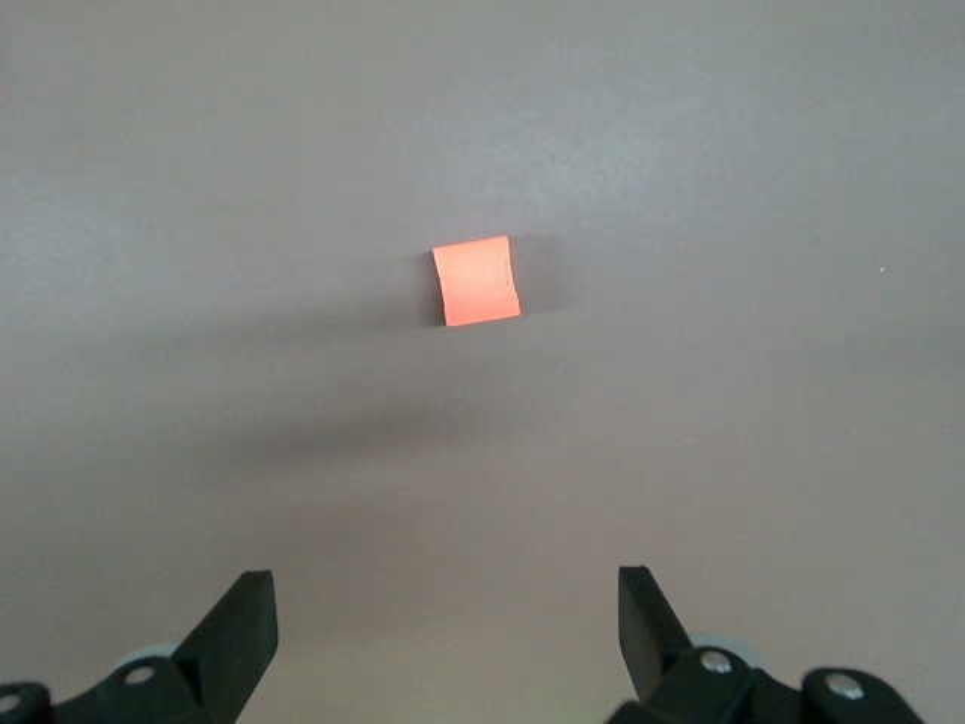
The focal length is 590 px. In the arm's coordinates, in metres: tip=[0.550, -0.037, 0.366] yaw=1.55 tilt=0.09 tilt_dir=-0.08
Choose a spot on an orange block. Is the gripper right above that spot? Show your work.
Orange block: at (475, 281)
Where the gripper would land: (472, 346)
Gap right in the picture ≈ 0.005 m
Gap up in the picture ≈ 0.060 m
Picture right, in the arm's axes = (cos(yaw), sin(yaw)) = (cos(1.55), sin(1.55)) = (0.021, 1.000)
Picture up, in the arm's axes = (-sin(yaw), cos(yaw)) = (-1.000, 0.021)
Move = gap right · picture right + gap up · picture up = 0.005 · (0.021, 1.000) + 0.060 · (-1.000, 0.021) = (-0.060, 0.006) m
New position = tip + move = (0.550, -0.037) + (-0.060, 0.006) = (0.490, -0.031) m
Distance to move = √((-0.060)² + 0.006²) = 0.060 m
Lined up (within 0.02 m)? 0.060 ≥ 0.02, so no
